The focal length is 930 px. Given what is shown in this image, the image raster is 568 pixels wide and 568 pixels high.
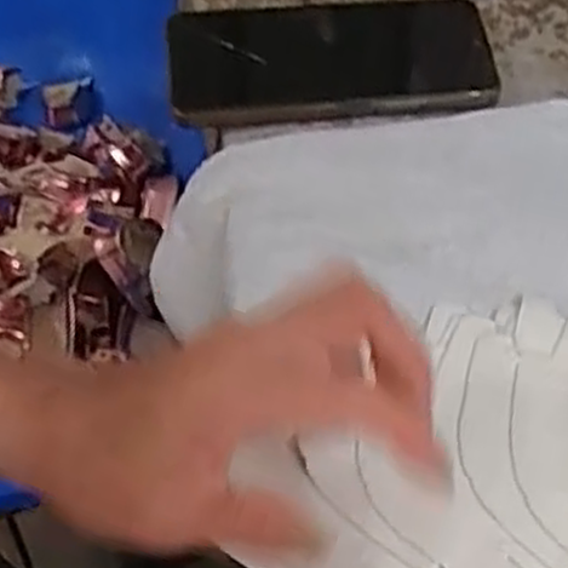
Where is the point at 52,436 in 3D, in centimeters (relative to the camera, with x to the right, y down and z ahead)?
(-6.8, 4.6, 28.8)

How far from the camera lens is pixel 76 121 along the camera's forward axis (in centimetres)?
86.0

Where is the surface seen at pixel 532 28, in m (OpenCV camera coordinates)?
(0.135, -0.137, 0.516)

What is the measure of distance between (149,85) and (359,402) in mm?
628

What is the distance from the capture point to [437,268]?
0.417m

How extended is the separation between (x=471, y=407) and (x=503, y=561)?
6.7 cm

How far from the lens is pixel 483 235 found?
1.386 ft

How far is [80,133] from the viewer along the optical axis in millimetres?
855

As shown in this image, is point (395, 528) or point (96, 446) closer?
point (96, 446)

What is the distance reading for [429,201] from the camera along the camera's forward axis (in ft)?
1.423

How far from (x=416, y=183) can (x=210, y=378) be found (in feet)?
0.658

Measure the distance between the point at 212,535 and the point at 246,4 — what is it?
1.120 ft

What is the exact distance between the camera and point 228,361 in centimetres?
27.6

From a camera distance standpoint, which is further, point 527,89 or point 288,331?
point 527,89

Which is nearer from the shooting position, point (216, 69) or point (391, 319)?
point (391, 319)

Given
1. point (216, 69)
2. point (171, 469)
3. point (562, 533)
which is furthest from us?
point (216, 69)

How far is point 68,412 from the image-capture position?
0.948 feet

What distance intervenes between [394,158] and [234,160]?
0.076m

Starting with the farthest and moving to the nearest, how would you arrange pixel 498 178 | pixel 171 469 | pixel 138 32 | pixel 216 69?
pixel 138 32 > pixel 216 69 > pixel 498 178 > pixel 171 469

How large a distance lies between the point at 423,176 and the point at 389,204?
0.024 m

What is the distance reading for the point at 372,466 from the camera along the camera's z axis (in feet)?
1.150

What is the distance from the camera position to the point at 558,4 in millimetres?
529

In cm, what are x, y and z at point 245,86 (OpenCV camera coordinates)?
(-1.7, -9.5, 48.7)
